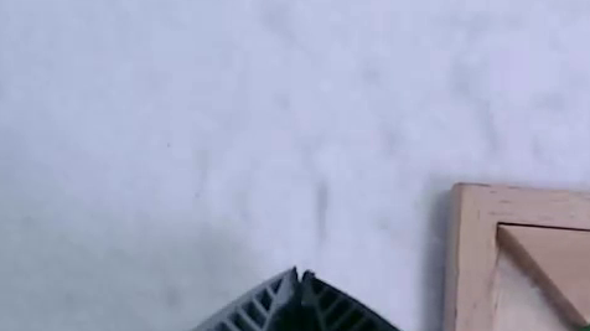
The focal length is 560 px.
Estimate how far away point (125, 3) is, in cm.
14.3
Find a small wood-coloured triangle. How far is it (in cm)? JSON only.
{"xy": [580, 264], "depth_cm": 14.1}
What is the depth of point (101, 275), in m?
0.137
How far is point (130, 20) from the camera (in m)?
0.143
